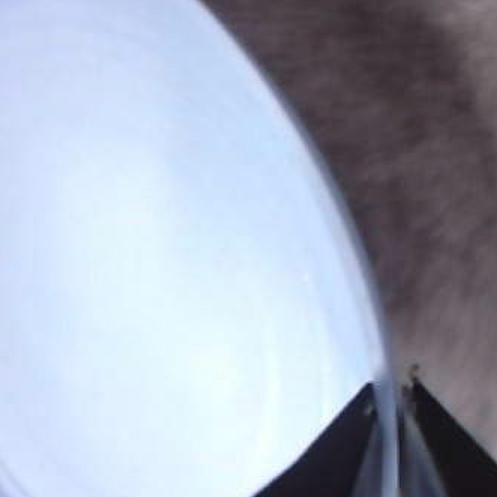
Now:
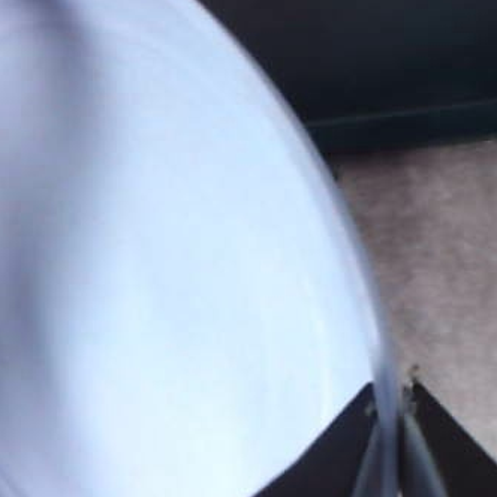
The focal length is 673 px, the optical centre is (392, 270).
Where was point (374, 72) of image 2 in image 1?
out of view
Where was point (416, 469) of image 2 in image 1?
on the gripper
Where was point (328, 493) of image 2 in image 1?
on the gripper
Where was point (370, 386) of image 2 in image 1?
on the gripper
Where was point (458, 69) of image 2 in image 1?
out of view
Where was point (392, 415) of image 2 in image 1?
on the gripper
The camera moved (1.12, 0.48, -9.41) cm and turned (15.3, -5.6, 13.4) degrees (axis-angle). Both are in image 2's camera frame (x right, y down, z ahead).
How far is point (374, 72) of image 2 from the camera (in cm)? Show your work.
Match in image 1: out of view, so can't triangulate
Depth ≈ 23.2 cm
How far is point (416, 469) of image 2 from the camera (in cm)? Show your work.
Match in image 1: it moves with the camera, so can't triangulate
Depth ≈ 10.4 cm
